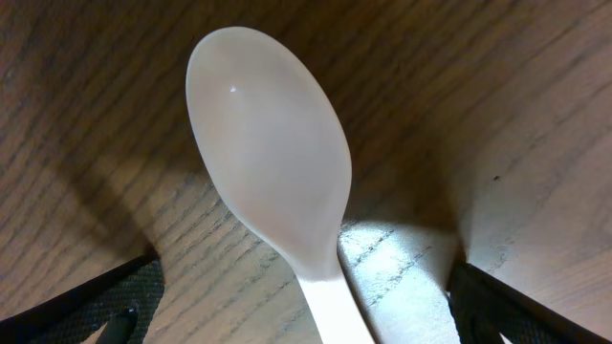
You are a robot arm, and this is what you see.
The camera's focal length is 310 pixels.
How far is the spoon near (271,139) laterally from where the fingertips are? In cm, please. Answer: That's 0.7 cm left.
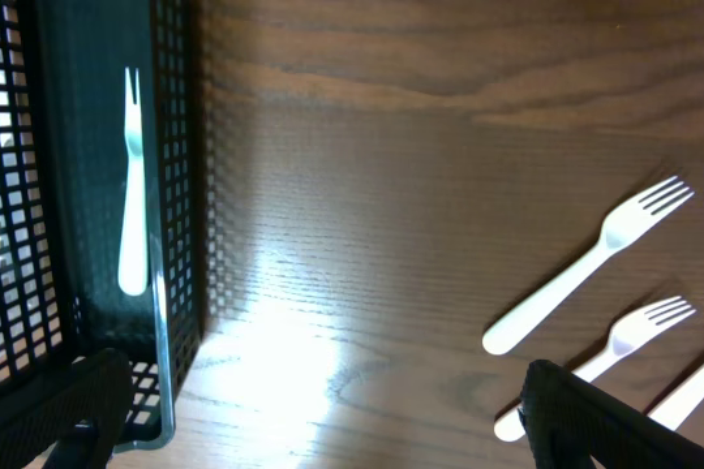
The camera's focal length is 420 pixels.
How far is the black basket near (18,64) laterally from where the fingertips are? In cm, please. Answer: That's 19.1 cm left.
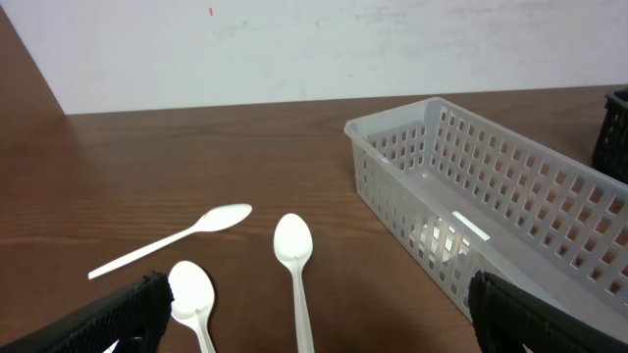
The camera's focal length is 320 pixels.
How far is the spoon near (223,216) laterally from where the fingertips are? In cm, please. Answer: That's 10.5 cm left.
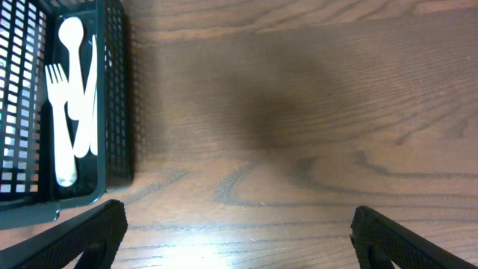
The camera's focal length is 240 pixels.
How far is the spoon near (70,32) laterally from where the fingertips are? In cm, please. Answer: That's 23.5 cm left.
